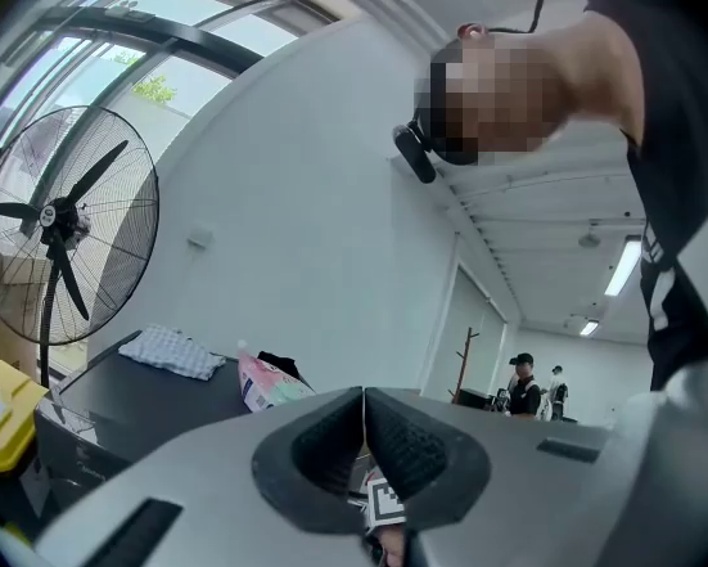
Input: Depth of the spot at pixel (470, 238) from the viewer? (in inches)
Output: 89 inches
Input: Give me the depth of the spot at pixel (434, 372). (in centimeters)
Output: 224 centimeters
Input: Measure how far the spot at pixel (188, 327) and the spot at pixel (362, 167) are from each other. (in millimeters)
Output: 1516 millimeters
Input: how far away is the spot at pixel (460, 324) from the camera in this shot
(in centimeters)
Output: 257 centimeters
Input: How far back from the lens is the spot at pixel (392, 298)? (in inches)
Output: 62 inches
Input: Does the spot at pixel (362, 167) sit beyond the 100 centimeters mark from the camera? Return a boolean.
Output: True
